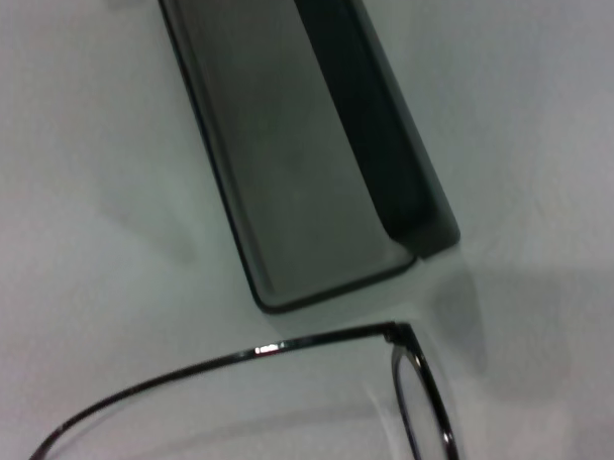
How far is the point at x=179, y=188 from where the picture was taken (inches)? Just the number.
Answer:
11.0
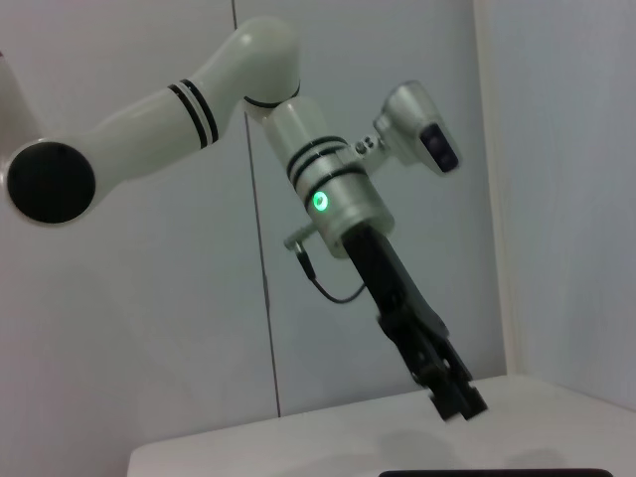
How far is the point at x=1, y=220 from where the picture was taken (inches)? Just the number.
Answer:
29.4
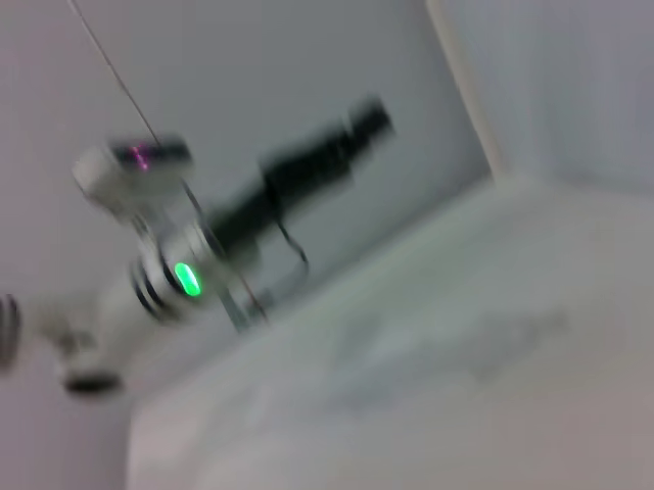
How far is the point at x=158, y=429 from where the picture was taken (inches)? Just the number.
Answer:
27.9
